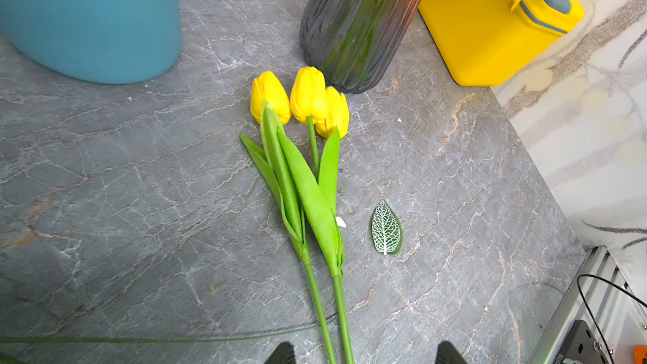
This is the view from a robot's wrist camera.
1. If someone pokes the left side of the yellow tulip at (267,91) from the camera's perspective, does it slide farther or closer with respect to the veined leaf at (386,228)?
closer
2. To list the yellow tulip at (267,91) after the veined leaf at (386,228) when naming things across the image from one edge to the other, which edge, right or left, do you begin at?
right
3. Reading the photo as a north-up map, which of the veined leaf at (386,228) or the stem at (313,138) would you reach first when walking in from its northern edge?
the stem
